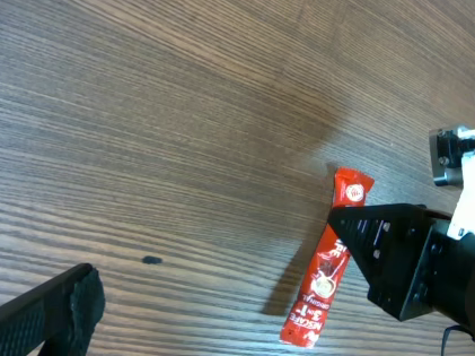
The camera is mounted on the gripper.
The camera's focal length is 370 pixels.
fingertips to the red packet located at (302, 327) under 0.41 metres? yes
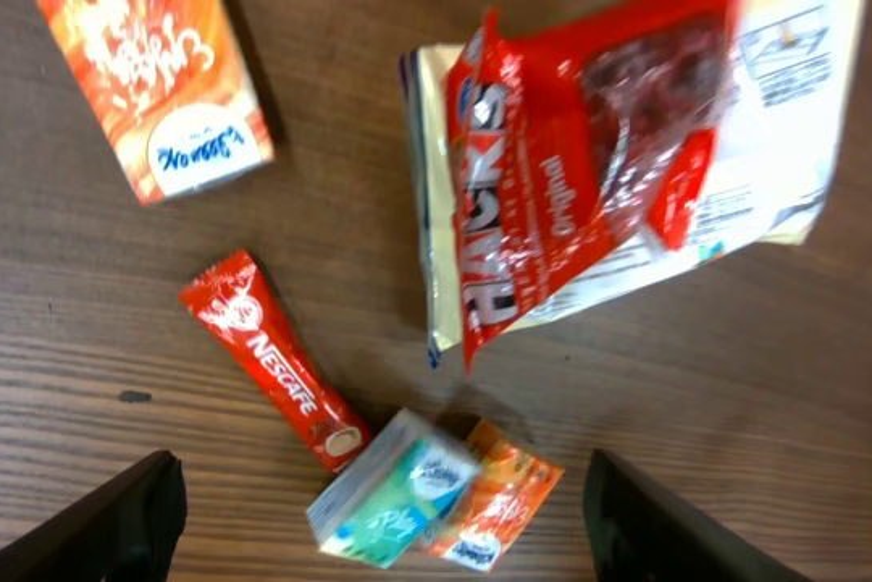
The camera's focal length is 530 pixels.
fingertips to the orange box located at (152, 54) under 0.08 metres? no
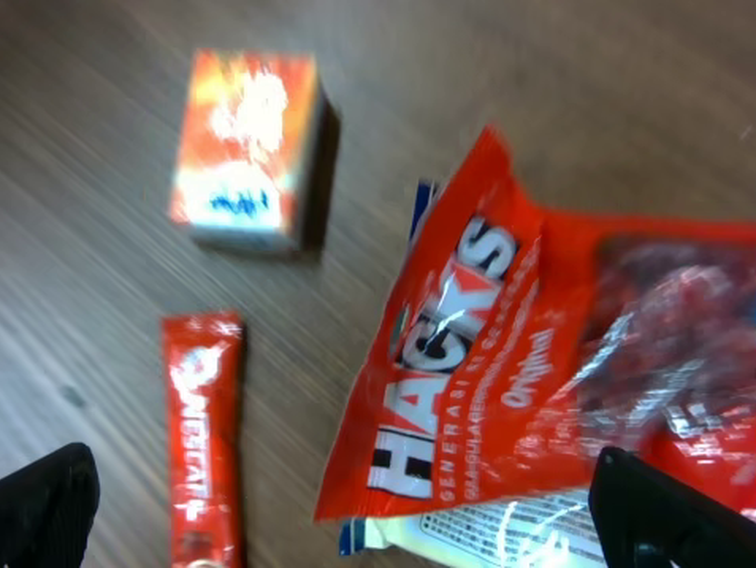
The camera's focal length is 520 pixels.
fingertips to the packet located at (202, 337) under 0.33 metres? yes
